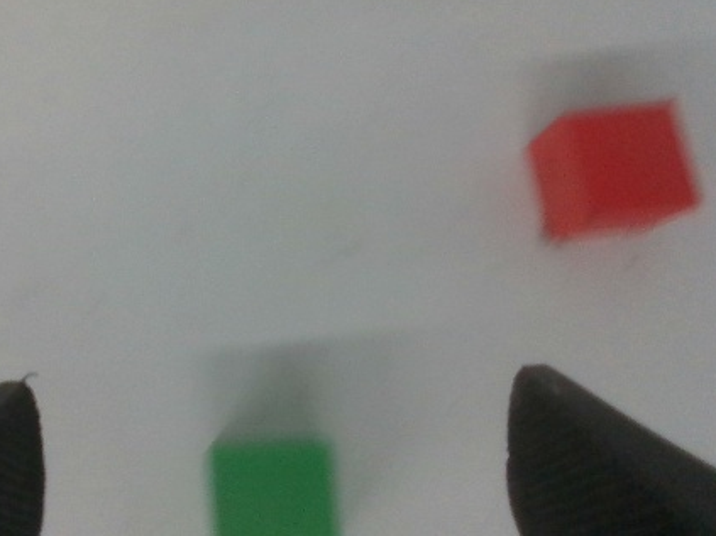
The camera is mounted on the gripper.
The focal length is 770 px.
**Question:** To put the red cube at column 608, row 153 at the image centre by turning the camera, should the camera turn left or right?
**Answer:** right

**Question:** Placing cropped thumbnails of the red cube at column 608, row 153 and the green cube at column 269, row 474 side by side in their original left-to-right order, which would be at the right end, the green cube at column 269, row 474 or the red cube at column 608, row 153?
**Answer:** the red cube

